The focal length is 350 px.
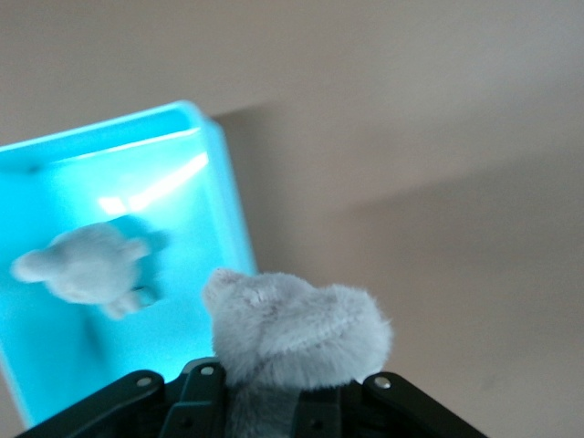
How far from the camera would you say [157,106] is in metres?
0.37

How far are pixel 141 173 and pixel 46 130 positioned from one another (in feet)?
0.37

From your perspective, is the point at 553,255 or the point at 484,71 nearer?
the point at 484,71

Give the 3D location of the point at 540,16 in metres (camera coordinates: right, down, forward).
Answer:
(0.232, -0.195, 0.332)

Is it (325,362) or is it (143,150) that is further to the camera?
(143,150)

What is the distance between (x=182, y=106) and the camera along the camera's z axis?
10.76 inches

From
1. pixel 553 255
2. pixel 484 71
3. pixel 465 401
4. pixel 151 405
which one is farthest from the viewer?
pixel 465 401

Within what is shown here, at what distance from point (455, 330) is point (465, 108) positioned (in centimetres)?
24.6

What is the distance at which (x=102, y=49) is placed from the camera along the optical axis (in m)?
0.36

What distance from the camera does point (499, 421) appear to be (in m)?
0.43

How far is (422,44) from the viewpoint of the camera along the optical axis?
1.125 ft

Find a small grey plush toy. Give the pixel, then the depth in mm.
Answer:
(292, 334), 115 mm

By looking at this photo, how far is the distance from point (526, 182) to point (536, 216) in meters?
0.04

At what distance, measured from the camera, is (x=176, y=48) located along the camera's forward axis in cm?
35.4

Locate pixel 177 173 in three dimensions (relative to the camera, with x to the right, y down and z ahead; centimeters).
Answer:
(-12.7, -5.3, 38.2)

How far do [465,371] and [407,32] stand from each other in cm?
38.1

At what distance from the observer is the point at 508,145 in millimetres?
359

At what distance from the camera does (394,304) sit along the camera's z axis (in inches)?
15.81
